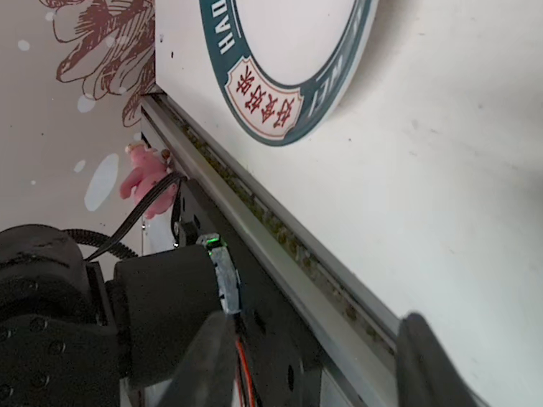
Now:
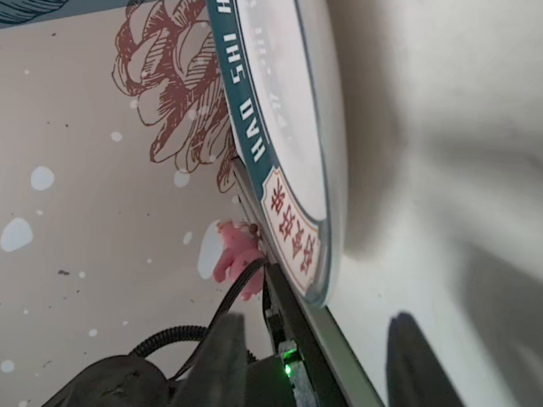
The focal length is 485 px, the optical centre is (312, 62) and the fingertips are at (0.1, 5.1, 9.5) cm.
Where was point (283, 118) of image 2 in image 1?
[270, 9]
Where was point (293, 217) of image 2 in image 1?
[264, 93]
